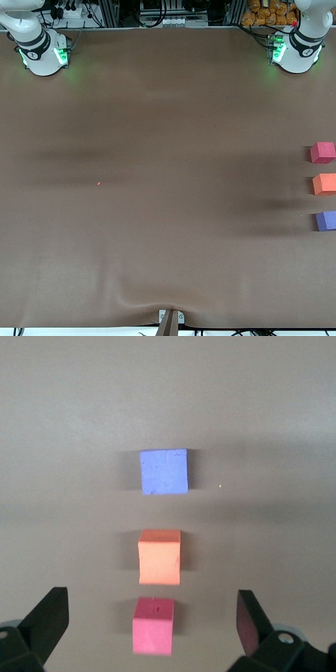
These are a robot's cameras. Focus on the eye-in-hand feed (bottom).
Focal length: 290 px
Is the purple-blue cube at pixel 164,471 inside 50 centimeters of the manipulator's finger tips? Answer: Yes.
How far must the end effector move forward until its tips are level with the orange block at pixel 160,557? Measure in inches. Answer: Around 9.4 inches.
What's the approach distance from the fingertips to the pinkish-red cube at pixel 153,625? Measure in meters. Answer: Around 0.253 meters.
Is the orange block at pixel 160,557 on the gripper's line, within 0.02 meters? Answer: No.
